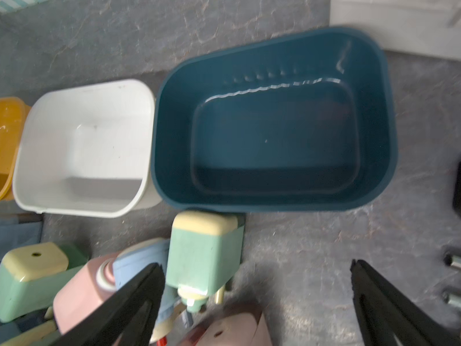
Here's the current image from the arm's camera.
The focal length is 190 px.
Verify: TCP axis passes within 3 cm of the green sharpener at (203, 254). No
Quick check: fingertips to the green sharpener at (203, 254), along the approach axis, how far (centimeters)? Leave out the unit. 6.1
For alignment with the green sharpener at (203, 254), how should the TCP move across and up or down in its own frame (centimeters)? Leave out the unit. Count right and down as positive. (-4.8, 5.5)
